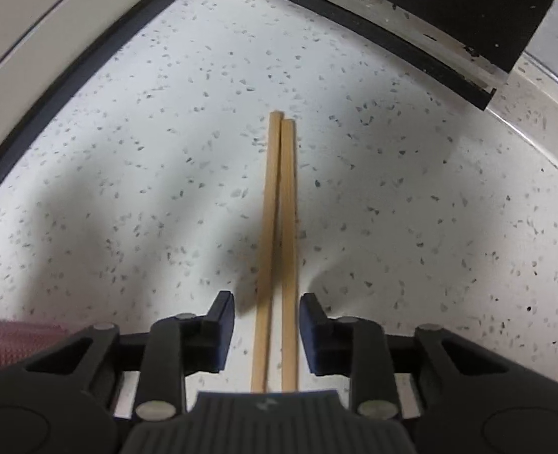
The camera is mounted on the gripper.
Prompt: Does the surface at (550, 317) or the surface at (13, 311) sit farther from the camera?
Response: surface at (13, 311)

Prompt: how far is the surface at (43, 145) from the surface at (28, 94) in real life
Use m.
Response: 0.037

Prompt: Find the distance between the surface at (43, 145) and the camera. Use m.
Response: 0.215

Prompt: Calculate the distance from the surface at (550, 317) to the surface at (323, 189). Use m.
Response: 0.145

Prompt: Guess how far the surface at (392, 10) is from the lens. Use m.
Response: 0.148

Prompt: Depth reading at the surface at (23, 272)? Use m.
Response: 0.193

